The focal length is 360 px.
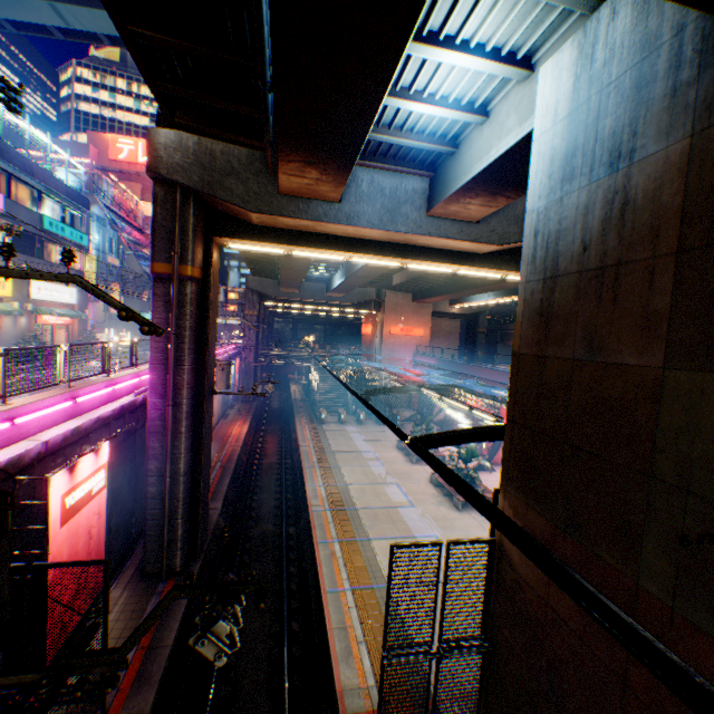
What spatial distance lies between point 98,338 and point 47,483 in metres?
28.6

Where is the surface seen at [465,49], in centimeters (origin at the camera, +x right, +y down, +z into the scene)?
(229, -646, 750)

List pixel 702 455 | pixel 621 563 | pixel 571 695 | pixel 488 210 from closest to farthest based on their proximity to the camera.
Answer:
1. pixel 702 455
2. pixel 621 563
3. pixel 571 695
4. pixel 488 210

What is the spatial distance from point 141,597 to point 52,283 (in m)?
24.3

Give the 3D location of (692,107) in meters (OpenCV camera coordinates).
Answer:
(4.32, -3.21, 4.60)

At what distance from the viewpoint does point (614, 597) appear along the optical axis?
207 inches

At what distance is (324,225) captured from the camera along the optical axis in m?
13.0

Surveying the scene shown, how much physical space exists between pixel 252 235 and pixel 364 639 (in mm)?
14064

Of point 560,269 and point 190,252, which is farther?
point 190,252

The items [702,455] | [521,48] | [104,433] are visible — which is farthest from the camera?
[104,433]

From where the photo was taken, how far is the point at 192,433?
13195 millimetres

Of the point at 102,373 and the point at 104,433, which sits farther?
the point at 102,373

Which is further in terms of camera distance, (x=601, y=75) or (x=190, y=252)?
(x=190, y=252)

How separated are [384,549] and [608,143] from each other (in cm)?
1553

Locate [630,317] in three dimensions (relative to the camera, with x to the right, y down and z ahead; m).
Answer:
(4.03, -0.58, 5.25)

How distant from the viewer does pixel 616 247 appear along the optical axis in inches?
219

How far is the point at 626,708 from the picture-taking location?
5004mm

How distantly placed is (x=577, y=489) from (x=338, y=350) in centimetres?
4747

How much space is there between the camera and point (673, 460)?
4590 millimetres

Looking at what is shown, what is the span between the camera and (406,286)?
42.1 metres

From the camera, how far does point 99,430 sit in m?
11.0

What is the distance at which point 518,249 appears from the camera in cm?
1582

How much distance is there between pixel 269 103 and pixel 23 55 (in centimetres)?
9770
